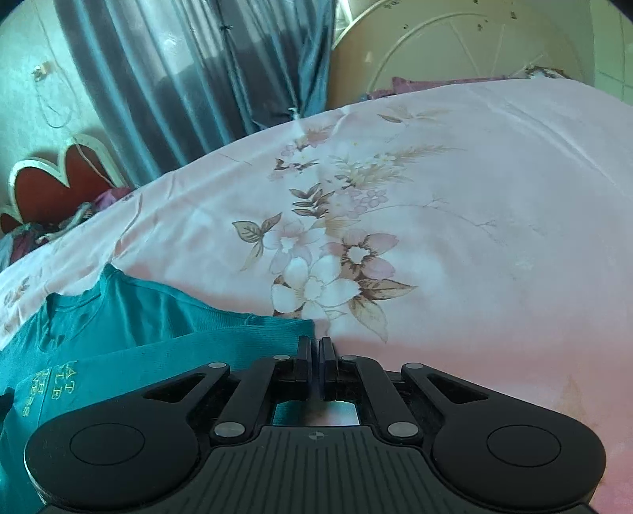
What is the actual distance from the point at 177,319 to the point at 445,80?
1607 mm

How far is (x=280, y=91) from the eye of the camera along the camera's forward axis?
119.6cm

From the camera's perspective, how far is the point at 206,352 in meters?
0.165

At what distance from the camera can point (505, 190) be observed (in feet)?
0.641

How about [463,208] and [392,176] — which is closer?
[463,208]

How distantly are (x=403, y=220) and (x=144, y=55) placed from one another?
150.6 centimetres

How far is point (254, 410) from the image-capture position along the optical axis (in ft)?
0.212

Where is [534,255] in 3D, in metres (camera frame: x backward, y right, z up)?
(-0.151, 0.138, 0.012)

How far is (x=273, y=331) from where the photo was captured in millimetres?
166

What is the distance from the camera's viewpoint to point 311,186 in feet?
0.875

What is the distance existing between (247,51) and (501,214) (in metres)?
1.359

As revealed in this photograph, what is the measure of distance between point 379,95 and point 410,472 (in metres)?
1.494

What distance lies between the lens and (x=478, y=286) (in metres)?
0.152

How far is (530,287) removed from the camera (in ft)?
0.455

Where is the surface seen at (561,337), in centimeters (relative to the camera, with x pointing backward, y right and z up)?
(-11.3, 12.9, -3.4)

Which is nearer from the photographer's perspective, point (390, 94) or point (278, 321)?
point (278, 321)

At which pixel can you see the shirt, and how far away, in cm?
[158,328], 19.1 cm

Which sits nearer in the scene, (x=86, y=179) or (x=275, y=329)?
(x=275, y=329)
